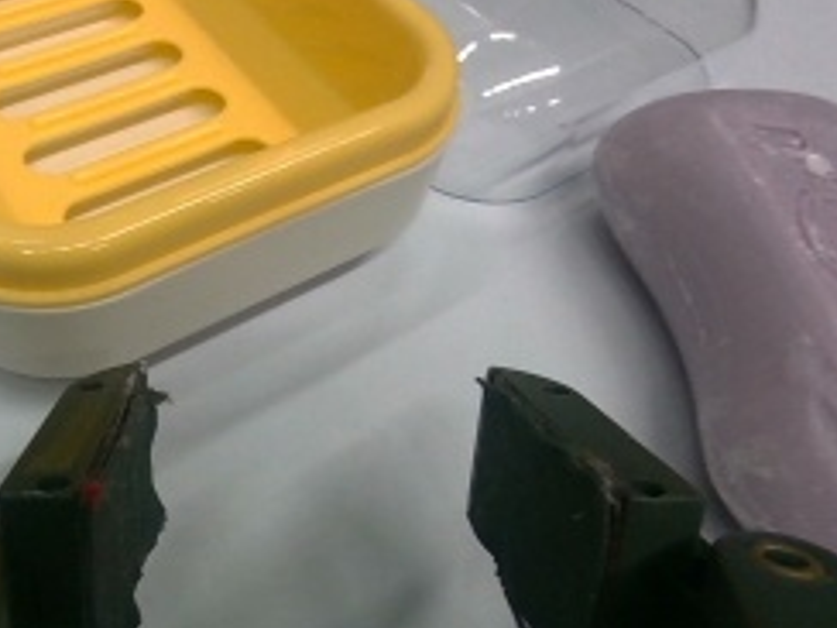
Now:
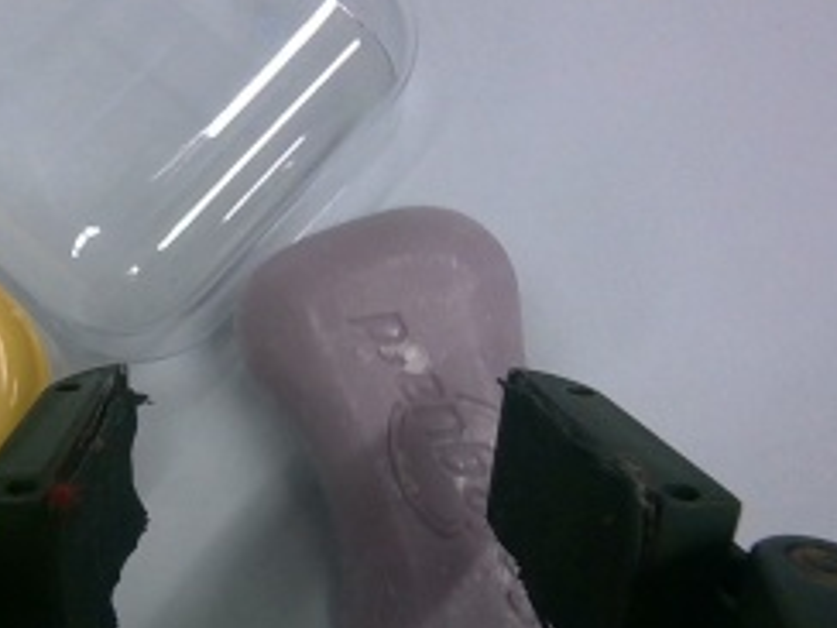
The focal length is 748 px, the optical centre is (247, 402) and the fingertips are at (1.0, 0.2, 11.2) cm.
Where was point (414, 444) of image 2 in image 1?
[826, 223]
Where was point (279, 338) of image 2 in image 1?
[669, 137]
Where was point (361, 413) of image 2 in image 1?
[769, 189]
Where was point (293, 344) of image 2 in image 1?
[688, 139]
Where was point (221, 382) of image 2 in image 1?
[552, 228]
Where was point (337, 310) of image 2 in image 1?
[739, 116]
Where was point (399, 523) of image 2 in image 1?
[814, 280]
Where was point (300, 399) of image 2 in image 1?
[687, 185]
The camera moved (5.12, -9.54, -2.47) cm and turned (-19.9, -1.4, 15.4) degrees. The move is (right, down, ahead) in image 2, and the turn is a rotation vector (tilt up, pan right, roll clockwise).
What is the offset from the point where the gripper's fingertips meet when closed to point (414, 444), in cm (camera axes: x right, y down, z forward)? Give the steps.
Match in image 1: (826, 223)
Lens distortion: small
Corrected for the turn = (826, 223) rotated by (19.9, 1.4, -15.4) degrees = (860, -297)
Parallax in y = -297 − 444 = -741 px
Pixels from centre = -297 − 402 = -699 px
Depth = (focal length × move down − pixels from centre × move ahead) / parallax = (748 × (-9.54) − (-699) × (-2.47)) / (-741) = (-7135.92 − 1726.53) / (-741) = -8862.45 / (-741) = 12.0 cm
Right of the camera = (x − centre x) × depth / focal length = (414 − 247) × 12.0 / 748 = 2.7 cm
Down from the camera = (y − centre y) × depth / focal length = (444 − 402) × 12.0 / 748 = 0.7 cm
From the fingertips = (right, down, depth) − fingertips = (2.7, 0.7, 12.0) − (1.0, 0.2, 11.2) = (1.7, 0.5, 0.8) cm
Between the fingers? maybe
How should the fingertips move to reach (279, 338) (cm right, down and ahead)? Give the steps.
Match in image 1: (669, 137)
Lens distortion: small
Corrected for the turn = (669, 137) rotated by (19.9, 1.4, -15.4) degrees = (656, -366)
Parallax in y = -366 − 338 = -704 px
Pixels from centre = -366 − 402 = -768 px
Depth = (focal length × move down − pixels from centre × move ahead) / parallax = (748 × (-9.54) − (-768) × (-2.47)) / (-704) = (-7135.92 − 1896.96) / (-704) = -9032.88 / (-704) = 12.8 cm
Right of the camera = (x − centre x) × depth / focal length = (279 − 247) × 12.8 / 748 = 0.5 cm
Down from the camera = (y − centre y) × depth / focal length = (338 − 402) × 12.8 / 748 = -1.1 cm
From the fingertips = (right, down, depth) − fingertips = (0.5, -1.1, 12.8) − (1.0, 0.2, 11.2) = (-0.5, -1.3, 1.6) cm
Between the fingers? no
